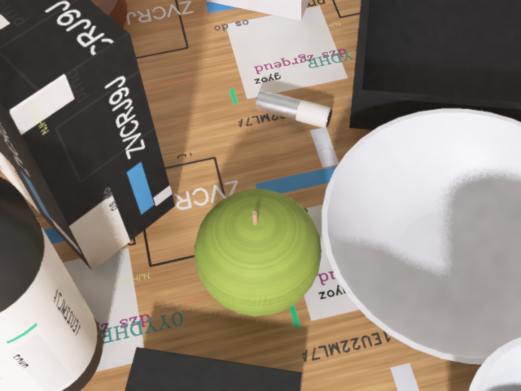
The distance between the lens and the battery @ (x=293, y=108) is 49.2 centimetres.
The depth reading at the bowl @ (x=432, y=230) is 45.0 centimetres.
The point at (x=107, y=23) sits 34.4 centimetres from the camera.
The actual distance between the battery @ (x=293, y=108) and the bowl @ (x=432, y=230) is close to 12.1 centimetres.
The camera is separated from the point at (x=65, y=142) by 35.6 centimetres.
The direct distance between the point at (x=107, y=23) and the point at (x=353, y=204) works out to 17.8 centimetres.
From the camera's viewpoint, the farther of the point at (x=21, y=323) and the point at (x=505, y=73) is the point at (x=505, y=73).
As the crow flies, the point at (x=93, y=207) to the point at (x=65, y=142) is 6.0 centimetres.
